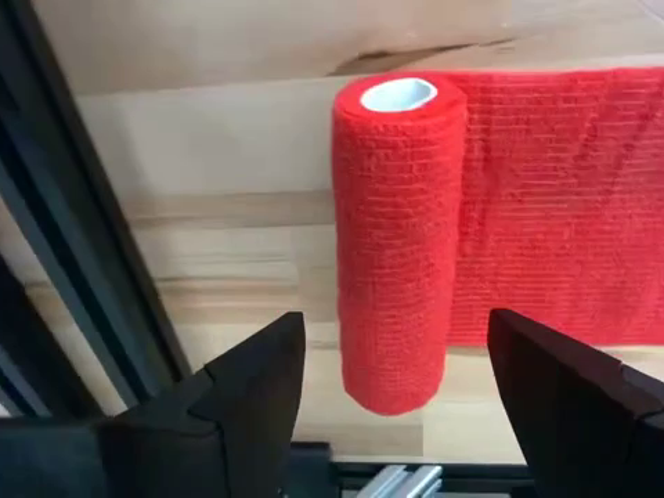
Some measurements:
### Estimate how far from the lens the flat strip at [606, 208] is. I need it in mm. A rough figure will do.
About 137 millimetres from the camera.

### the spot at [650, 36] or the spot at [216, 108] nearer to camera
I'd say the spot at [650, 36].

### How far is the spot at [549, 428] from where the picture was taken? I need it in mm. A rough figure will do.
About 76 millimetres.

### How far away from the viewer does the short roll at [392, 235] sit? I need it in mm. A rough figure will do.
Close to 106 millimetres.

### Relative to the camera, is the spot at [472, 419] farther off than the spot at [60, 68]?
Yes.

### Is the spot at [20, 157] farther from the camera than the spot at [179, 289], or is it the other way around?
The spot at [179, 289] is deeper.

